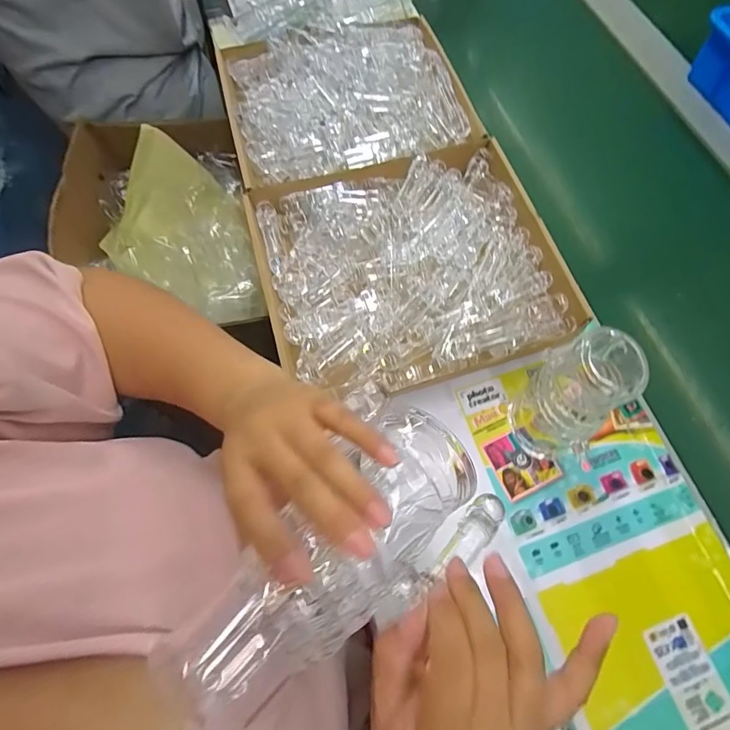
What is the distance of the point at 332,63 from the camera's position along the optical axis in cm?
58.1

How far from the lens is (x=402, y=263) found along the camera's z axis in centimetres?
49.2

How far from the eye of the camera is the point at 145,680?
0.229 m

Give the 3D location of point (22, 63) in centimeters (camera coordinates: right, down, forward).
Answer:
(-55.3, -49.6, 75.8)

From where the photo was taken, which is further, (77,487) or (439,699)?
(77,487)

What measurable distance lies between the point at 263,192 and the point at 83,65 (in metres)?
0.509

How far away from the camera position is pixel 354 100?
1.808 feet

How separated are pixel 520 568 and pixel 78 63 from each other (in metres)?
0.978

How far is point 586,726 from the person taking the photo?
376 mm

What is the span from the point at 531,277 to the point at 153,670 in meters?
0.445

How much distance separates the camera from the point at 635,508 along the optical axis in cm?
42.3

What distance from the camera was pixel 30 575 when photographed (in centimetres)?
22.1

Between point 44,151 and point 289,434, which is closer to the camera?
point 289,434

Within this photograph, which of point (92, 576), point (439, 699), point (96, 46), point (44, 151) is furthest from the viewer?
point (44, 151)

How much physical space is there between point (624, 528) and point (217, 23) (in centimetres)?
87.5

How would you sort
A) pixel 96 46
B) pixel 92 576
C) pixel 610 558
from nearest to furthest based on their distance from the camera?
pixel 92 576, pixel 610 558, pixel 96 46

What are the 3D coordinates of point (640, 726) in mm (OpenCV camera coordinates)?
(225, 291, 369)

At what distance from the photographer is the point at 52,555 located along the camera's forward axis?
23.2 centimetres

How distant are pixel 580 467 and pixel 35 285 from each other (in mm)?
485

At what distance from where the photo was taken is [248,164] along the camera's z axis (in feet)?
1.924

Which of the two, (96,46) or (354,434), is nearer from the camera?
(354,434)

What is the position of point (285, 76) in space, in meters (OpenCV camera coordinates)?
(-0.103, -0.387, 0.589)

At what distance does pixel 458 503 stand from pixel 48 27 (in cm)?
93.7
